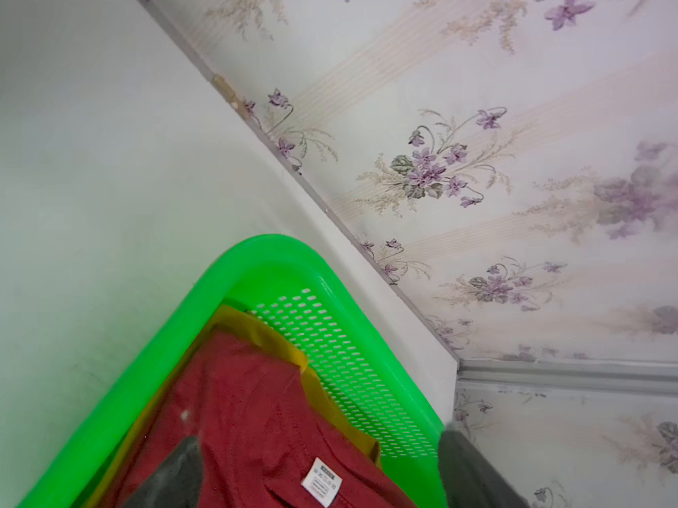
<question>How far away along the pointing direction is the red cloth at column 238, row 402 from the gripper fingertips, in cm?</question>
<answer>It's 10.2 cm.</answer>
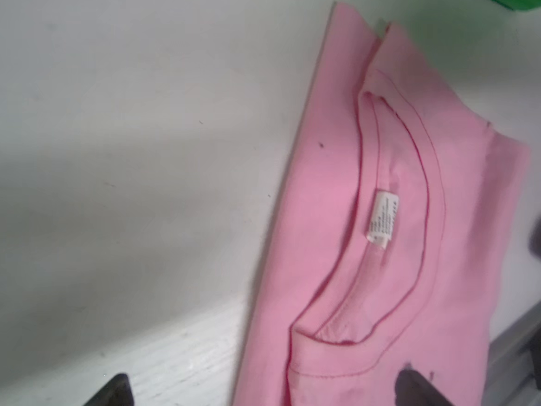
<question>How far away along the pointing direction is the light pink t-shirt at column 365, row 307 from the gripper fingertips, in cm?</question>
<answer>It's 9.0 cm.</answer>
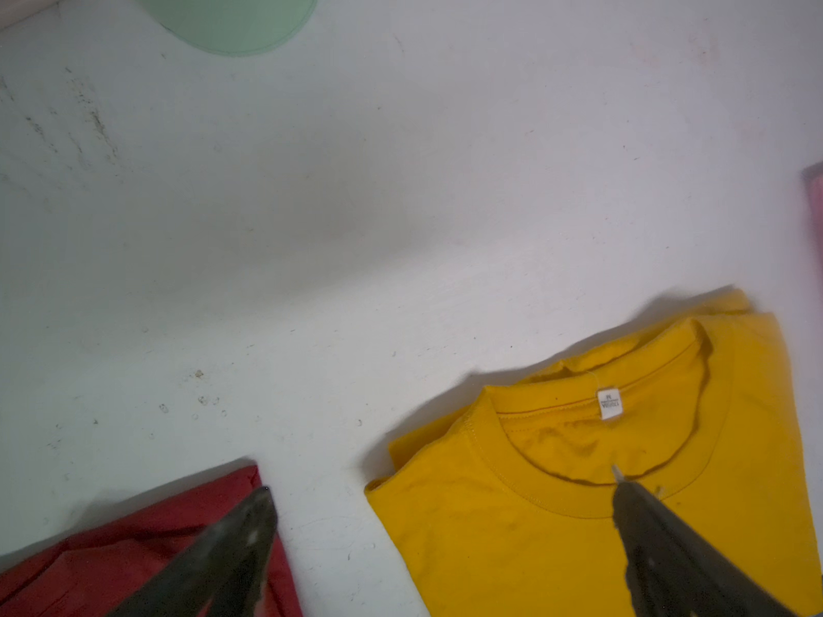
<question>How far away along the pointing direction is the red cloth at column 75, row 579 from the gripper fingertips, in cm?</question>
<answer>It's 3.8 cm.</answer>
